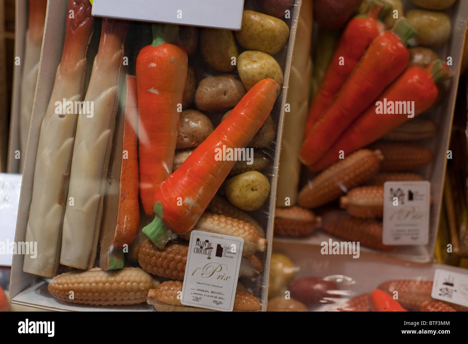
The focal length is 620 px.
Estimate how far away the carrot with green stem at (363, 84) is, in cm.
46.2
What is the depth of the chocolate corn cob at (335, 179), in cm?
47.4
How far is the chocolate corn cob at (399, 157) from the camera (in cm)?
48.3
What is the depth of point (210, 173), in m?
0.41
